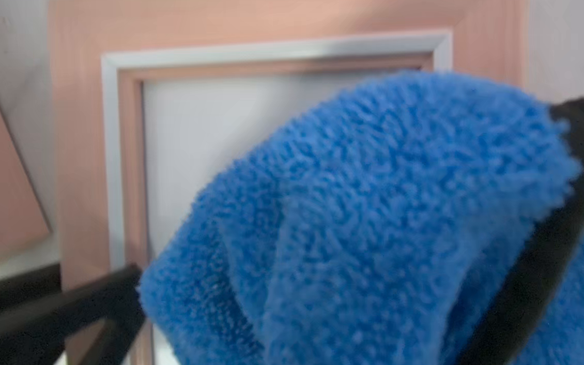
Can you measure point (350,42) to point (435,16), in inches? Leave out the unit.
1.0
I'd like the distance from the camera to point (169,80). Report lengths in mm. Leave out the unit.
130
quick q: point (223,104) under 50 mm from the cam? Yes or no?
No
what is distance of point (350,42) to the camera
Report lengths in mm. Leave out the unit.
98
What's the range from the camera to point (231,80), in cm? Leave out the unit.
12.2
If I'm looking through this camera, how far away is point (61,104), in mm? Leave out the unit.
138
